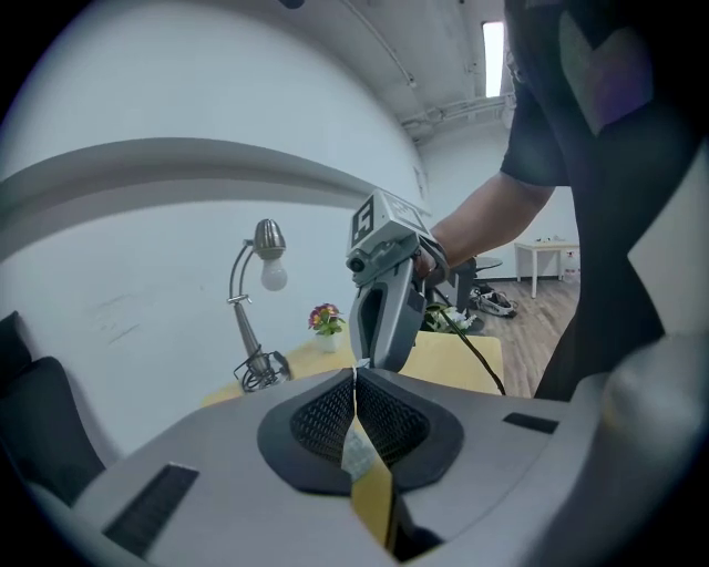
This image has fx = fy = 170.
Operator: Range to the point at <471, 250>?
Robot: 215 mm.
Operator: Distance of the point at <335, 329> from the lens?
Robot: 489 mm.
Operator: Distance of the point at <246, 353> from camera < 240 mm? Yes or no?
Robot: No.
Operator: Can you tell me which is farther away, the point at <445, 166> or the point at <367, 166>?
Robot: The point at <445, 166>.
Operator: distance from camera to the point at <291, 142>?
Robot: 584 mm.
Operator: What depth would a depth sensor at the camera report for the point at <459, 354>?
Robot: 367 mm.
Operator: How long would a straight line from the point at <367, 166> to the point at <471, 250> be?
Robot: 1238 mm.
